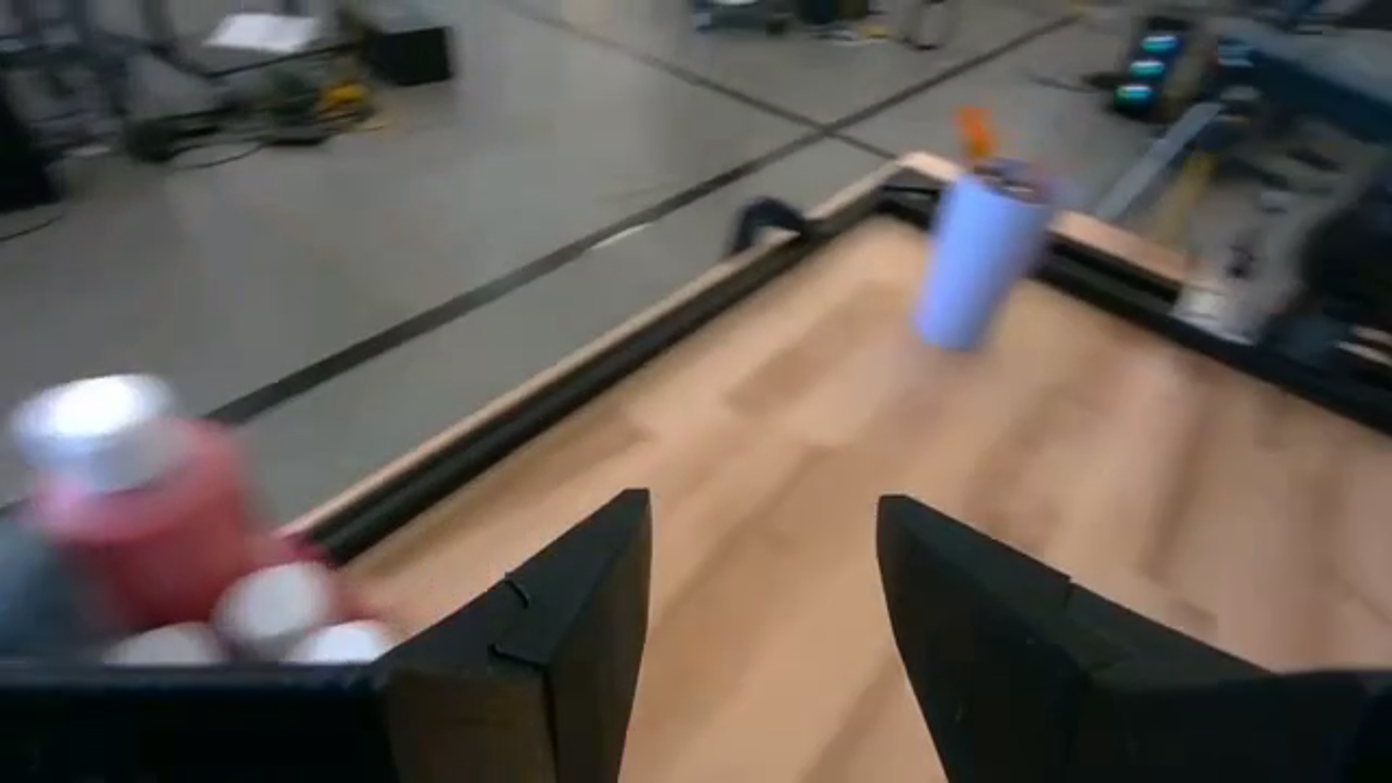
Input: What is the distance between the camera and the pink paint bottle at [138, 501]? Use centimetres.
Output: 20.2 centimetres
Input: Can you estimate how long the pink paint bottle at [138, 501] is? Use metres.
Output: 0.075 metres
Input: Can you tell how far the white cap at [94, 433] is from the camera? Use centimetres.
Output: 18.8 centimetres
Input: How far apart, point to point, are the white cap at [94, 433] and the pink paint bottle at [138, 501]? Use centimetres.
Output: 2.4 centimetres
